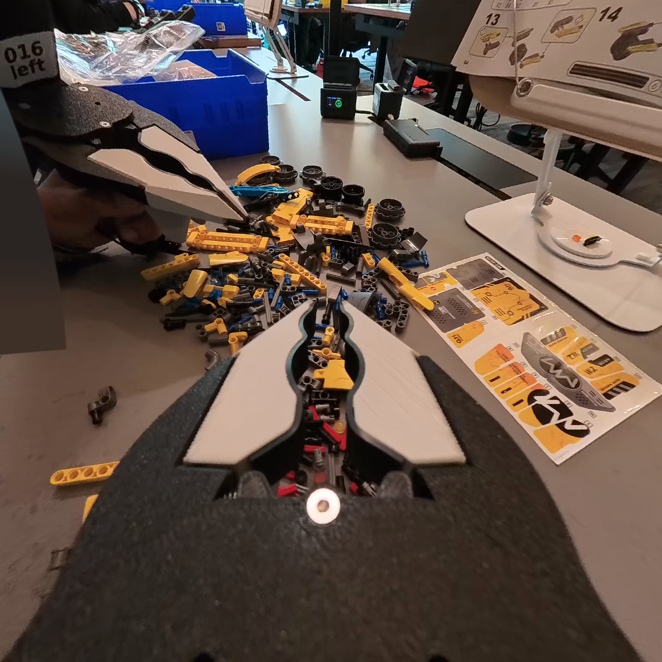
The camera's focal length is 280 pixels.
Query: camera to the point at 601,206 distance pls
I need it in mm.
Result: About 396 mm
Query: Pick the nearer of the point at 69,532 and the point at 599,71.
Result: The point at 69,532
Query: How far apart, point to point, are the point at 57,506 and the point at 599,71? I need it in mm.
Result: About 452 mm
Query: Please give distance of the point at 69,532 from the point at 259,620. I need it in mm.
Result: About 190 mm
Query: Estimate, in the real 3D scene, the distance from the point at 601,206 to the point at 587,84. I need it in mm.
Result: About 277 mm
Query: What is the depth value of the point at 210,32? I need it in mm.
Result: About 1447 mm
